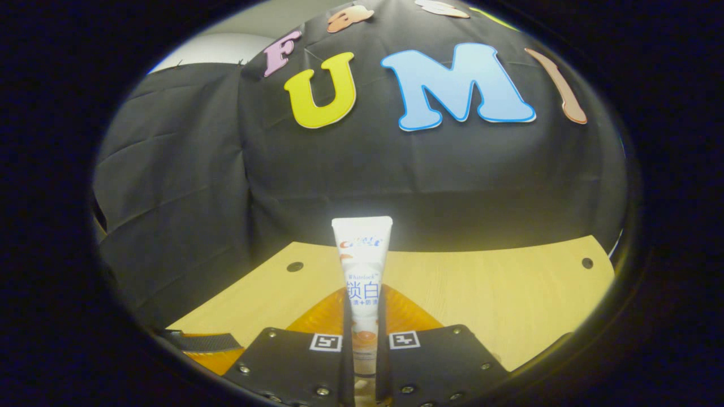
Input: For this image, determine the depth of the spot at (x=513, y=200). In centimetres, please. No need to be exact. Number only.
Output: 34
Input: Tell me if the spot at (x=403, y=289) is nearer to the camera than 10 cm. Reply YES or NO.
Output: NO.
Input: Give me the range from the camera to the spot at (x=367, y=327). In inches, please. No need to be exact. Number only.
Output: 4
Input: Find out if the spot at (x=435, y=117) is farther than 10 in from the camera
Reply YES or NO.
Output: YES.
